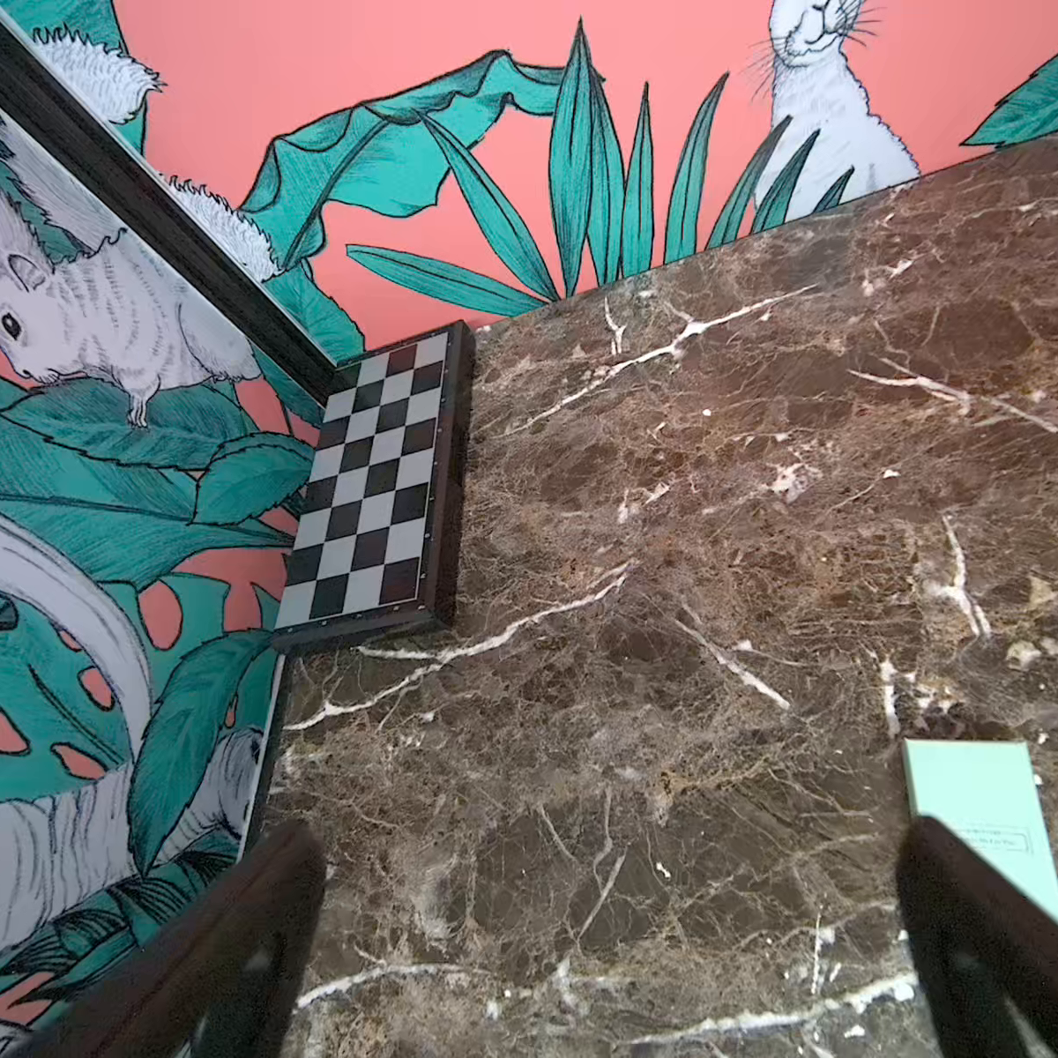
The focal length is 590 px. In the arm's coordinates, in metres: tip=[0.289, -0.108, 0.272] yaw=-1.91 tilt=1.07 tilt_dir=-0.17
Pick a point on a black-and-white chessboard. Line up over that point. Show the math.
Black-and-white chessboard: at (368, 582)
Spot straight below the gripper: (755, 901)
Gap right in the image ≈ -0.260 m
Gap up in the image ≈ 0.197 m
Image right, in the arm's axes = (cos(yaw), sin(yaw)) = (cos(-1.91), sin(-1.91)) = (-0.333, -0.943)
Image up, in the arm's axes = (-sin(yaw), cos(yaw)) = (0.943, -0.333)
Move = gap right × image right + gap up × image up = -0.260 × (-0.333, -0.943) + 0.197 × (0.943, -0.333) = (0.272, 0.180) m
Target = tip + move = (0.289, -0.108) + (0.272, 0.180) = (0.561, 0.072) m
Length of the move = √(0.272² + 0.180²) = 0.326 m
Already lined up (within 0.02 m)? 0.326 ≥ 0.02, so no
